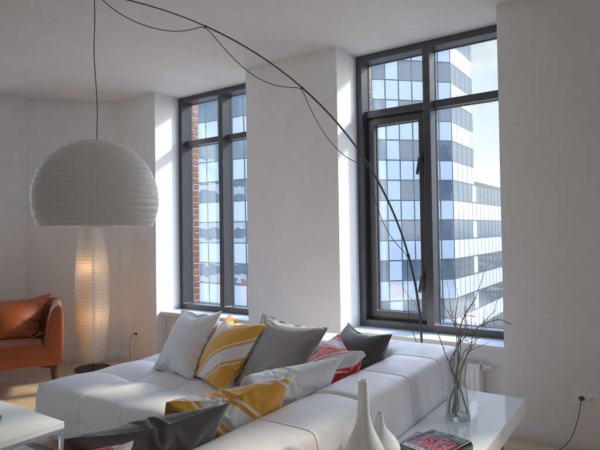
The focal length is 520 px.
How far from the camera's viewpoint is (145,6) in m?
3.59

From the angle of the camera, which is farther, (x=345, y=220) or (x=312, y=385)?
(x=345, y=220)

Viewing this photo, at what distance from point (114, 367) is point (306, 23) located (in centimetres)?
297

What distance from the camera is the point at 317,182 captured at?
176 inches

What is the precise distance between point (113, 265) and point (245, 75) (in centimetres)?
271

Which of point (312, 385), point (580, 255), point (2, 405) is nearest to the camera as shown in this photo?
point (312, 385)

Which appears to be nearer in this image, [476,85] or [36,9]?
[36,9]

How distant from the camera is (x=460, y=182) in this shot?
4.25m

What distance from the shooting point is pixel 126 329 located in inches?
233

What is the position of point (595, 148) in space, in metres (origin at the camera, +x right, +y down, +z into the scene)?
(1.87, -0.48, 3.29)

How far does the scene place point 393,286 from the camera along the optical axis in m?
4.57

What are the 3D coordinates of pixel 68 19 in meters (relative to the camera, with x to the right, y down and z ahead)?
(-1.68, -1.49, 3.78)

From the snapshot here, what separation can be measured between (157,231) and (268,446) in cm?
431

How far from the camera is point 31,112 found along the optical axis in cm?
588

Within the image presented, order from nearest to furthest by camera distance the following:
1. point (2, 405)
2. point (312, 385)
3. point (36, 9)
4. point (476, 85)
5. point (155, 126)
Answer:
point (312, 385), point (2, 405), point (36, 9), point (476, 85), point (155, 126)

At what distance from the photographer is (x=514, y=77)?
3574 mm

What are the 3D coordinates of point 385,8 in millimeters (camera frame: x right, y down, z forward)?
(606, -1528, 3668)

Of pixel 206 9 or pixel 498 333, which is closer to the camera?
pixel 206 9

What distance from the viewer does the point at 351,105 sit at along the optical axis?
15.0 feet

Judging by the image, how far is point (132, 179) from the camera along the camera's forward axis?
2.44 metres

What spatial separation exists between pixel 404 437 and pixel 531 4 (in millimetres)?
2934

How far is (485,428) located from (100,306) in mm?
4285

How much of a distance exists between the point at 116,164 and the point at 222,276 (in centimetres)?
325
